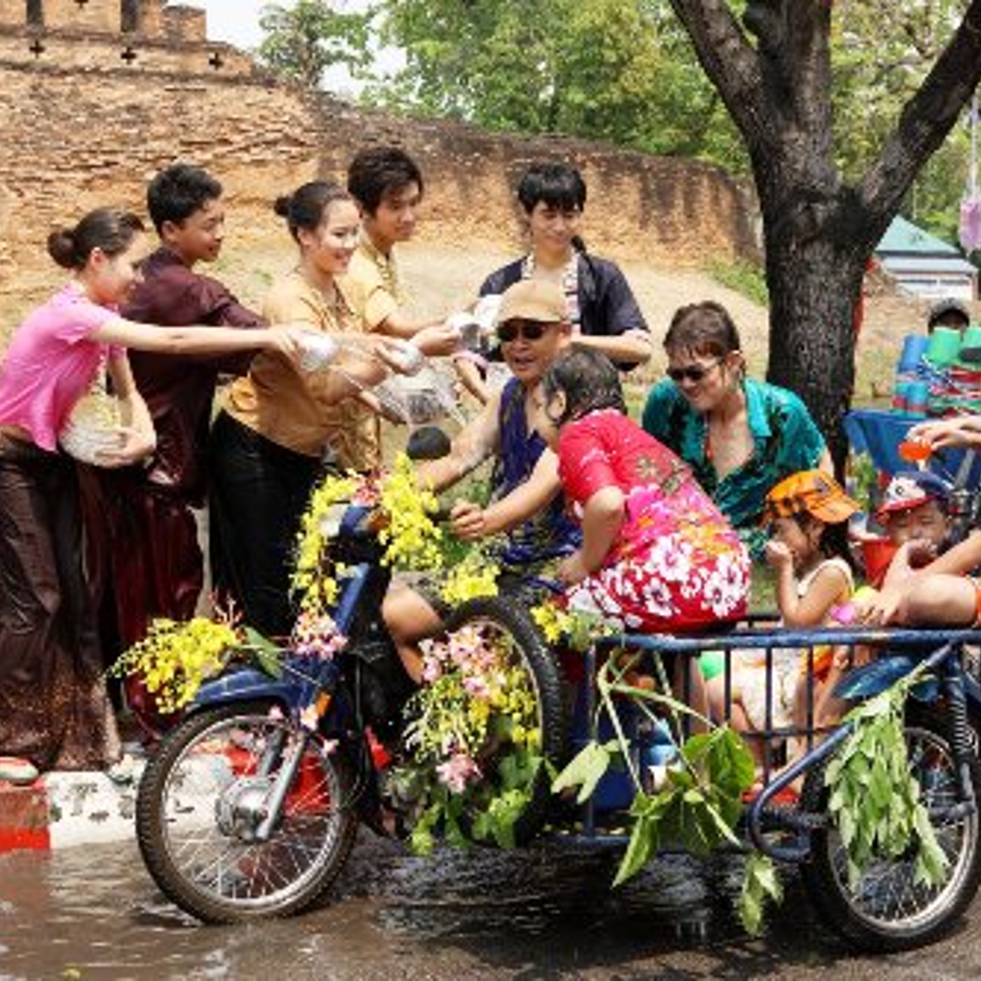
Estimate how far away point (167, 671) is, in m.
5.910
